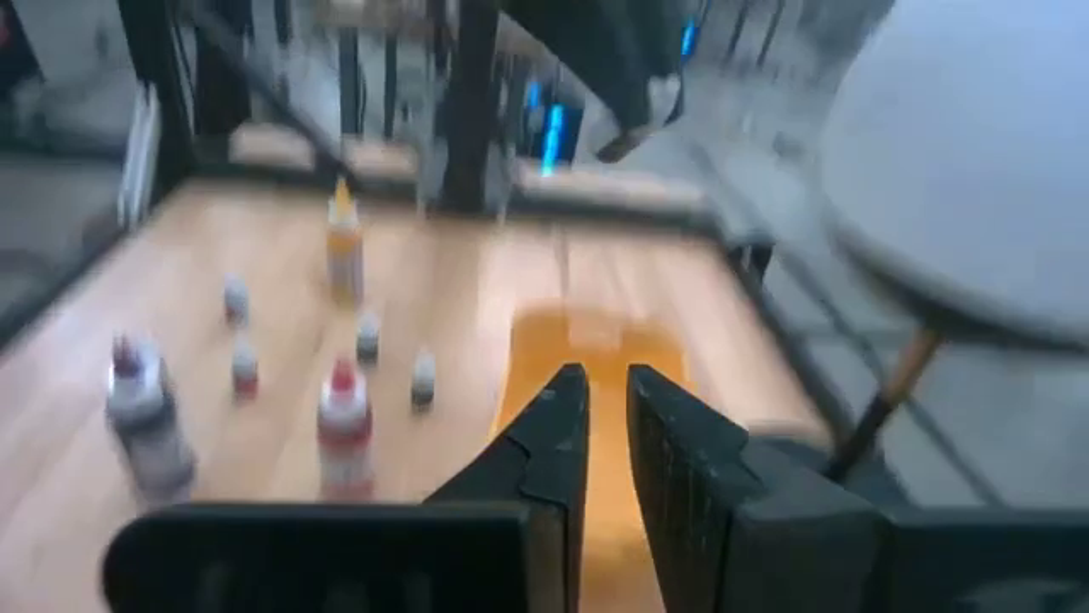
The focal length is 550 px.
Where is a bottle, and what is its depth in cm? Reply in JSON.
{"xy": [346, 419], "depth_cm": 33.1}
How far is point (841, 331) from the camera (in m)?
2.34
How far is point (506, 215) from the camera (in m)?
0.77
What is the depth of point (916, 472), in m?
1.71
